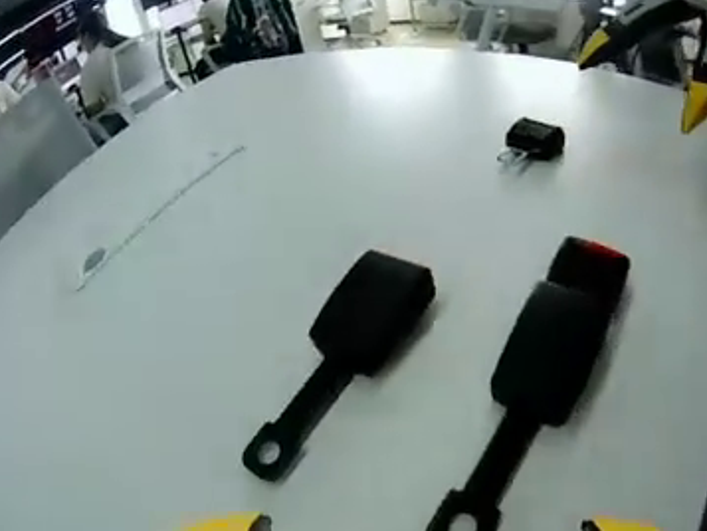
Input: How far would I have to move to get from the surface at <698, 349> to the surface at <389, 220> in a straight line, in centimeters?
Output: about 25.1 centimeters
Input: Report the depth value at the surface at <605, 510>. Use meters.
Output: about 0.149 meters
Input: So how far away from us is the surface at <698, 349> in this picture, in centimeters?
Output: about 19.2 centimeters
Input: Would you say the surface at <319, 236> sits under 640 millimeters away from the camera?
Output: yes
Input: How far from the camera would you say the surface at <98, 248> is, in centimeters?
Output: about 44.7 centimeters
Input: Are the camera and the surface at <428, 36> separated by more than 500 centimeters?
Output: no
